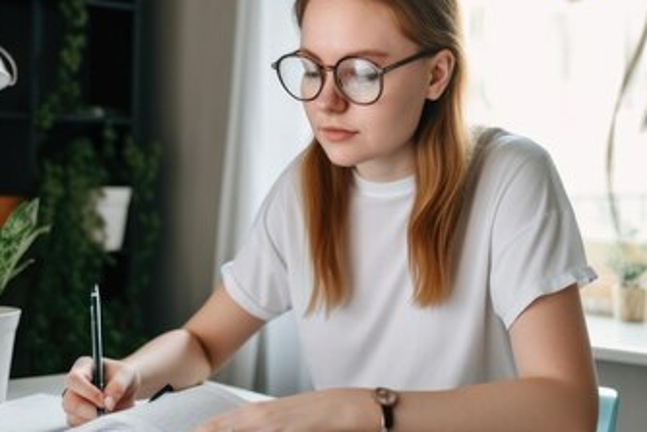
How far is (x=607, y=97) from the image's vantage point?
296 centimetres

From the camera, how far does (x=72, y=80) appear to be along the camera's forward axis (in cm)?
340

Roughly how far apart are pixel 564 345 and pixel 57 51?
101 inches

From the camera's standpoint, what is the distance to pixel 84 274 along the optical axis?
326cm

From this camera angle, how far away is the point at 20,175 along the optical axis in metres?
3.41

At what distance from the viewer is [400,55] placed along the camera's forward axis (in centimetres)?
167

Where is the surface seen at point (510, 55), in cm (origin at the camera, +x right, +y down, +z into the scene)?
(53, -46, 307)

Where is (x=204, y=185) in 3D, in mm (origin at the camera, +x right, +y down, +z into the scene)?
(-382, -101, 3527)

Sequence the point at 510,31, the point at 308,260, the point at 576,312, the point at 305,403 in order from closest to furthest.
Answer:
the point at 305,403, the point at 576,312, the point at 308,260, the point at 510,31

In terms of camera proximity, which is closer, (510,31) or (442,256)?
(442,256)

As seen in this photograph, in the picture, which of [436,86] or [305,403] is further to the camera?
[436,86]

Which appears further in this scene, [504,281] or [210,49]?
[210,49]

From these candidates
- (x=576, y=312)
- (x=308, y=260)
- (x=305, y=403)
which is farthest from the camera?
(x=308, y=260)

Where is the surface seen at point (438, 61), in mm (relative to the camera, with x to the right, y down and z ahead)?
(185, -248, 1731)

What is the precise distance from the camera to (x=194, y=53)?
357 cm

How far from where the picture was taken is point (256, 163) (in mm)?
3152

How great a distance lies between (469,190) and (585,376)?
0.40m

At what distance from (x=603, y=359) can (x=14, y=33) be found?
209 centimetres

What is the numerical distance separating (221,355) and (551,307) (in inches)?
25.3

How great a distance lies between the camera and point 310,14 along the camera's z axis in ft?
5.59

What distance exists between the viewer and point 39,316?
3162mm

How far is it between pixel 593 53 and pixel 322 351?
1514mm

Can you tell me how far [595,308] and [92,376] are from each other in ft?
5.85
